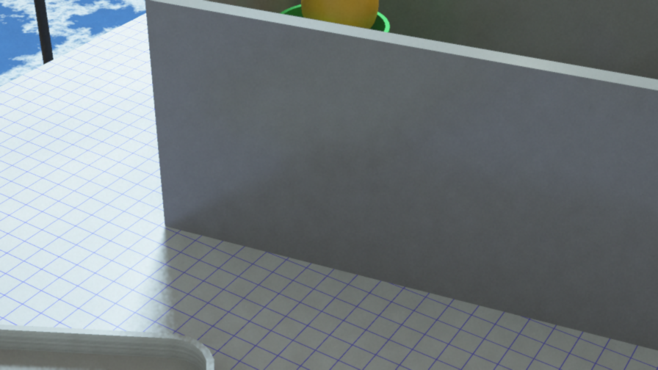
Say the depth of the spot at [468, 197]. Use inches. Reply in plain English.
Its depth is about 23.8in.

Say the depth of the spot at [463, 64]. Use inches. Reply in plain English.
Its depth is about 22.1in.

Say the depth of the spot at [427, 193]. Use inches. Reply in plain English.
Its depth is about 24.2in.

Say the depth of the spot at [247, 240]. Use inches. Reply in plain English.
Its depth is about 27.1in.

